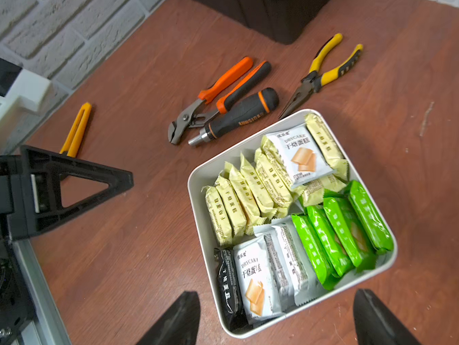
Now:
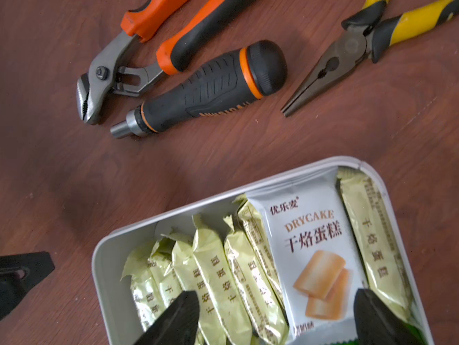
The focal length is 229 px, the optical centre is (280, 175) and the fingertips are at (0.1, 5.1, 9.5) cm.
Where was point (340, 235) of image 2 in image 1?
[309, 142]
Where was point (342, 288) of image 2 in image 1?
[313, 160]
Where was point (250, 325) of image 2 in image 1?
[272, 199]
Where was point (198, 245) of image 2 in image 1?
[243, 165]
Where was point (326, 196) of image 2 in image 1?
[301, 129]
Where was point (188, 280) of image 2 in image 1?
[238, 186]
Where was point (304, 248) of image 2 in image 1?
[294, 147]
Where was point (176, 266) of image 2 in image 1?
[232, 180]
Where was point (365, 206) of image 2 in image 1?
[316, 127]
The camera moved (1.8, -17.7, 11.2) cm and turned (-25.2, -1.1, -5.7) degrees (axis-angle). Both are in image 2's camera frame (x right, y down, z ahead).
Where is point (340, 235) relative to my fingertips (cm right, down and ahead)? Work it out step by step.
Match in image 1: (309, 142)
Lens distortion: small
Without the rotation = (309, 142) rotated by (25.2, 1.1, 5.7) degrees = (329, 28)
Parallax in y = 28 − 235 = -207 px
Pixels from centre = 28 − 175 = -147 px
Depth = (focal length × move down − pixels from centre × move ahead) / parallax = (229 × (-17.7) − (-147) × 11.2) / (-207) = (-4053.3 − (-1646.4)) / (-207) = -2406.9 / (-207) = 11.6 cm
Right of the camera ≈ 3.0 cm
Down from the camera ≈ 2.8 cm
From the fingertips = (right, down, depth) − fingertips = (3.0, 2.8, 11.6) − (0.1, 5.1, 9.5) = (2.9, -2.3, 2.1) cm
Between the fingers? no
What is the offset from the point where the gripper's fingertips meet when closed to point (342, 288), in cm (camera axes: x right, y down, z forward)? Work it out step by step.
Match in image 1: (313, 160)
Lens distortion: small
Without the rotation = (313, 160) rotated by (25.2, 1.1, 5.7) degrees = (329, 53)
Parallax in y = 53 − 288 = -235 px
Pixels from centre = 53 − 175 = -122 px
Depth = (focal length × move down − pixels from centre × move ahead) / parallax = (229 × (-17.7) − (-122) × 11.2) / (-235) = (-4053.3 − (-1366.4)) / (-235) = -2686.9 / (-235) = 11.4 cm
Right of the camera ≈ 3.1 cm
Down from the camera ≈ 5.2 cm
From the fingertips = (right, down, depth) − fingertips = (3.1, 5.2, 11.4) − (0.1, 5.1, 9.5) = (3.0, 0.1, 1.9) cm
Between the fingers? no
